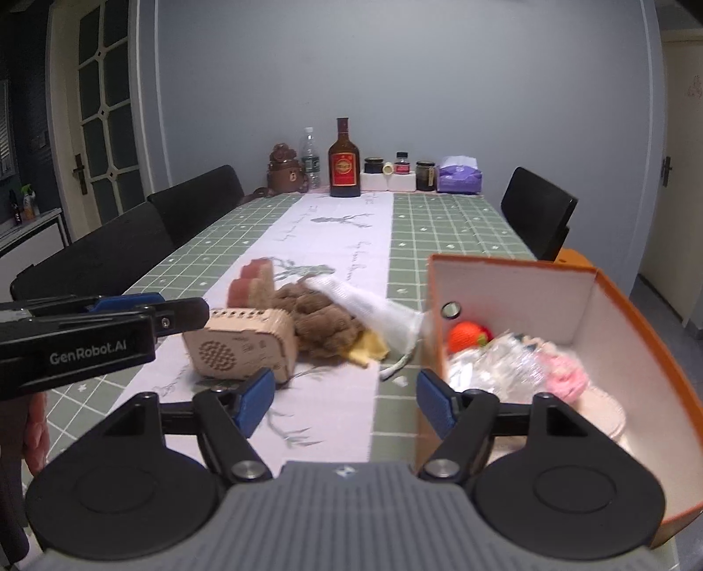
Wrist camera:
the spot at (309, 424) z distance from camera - 11.6 in
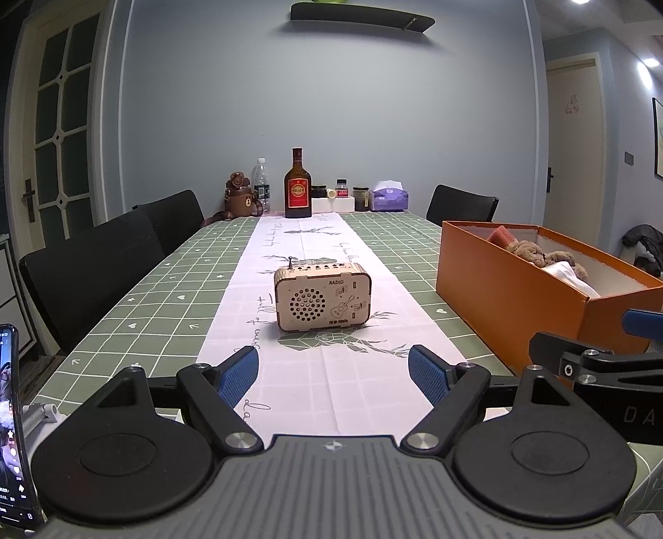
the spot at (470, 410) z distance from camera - 2.9 in
